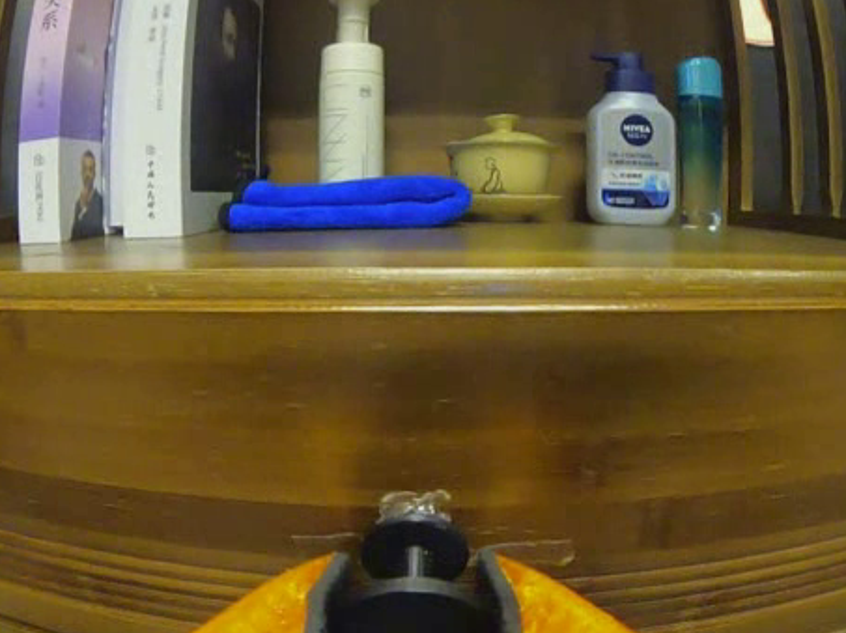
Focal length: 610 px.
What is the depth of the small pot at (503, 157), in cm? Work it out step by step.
Real size ≈ 6.8 cm
Edges: (449, 154), (549, 154)
Apparent size = 549 - 449 = 100 px
Depth = focal length × real size / apparent size = 610 × 6.8 / 100 = 41.5 cm
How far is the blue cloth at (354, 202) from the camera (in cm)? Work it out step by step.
Real size ≈ 13.4 cm
Edges: (230, 206), (469, 200)
Apparent size = √((469 - 230)² + (206 - 200)²) = 239 px
Depth = focal length × real size / apparent size = 610 × 13.4 / 239 = 34.2 cm
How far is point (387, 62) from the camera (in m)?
0.463
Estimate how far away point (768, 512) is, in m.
0.150
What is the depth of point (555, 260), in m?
0.164
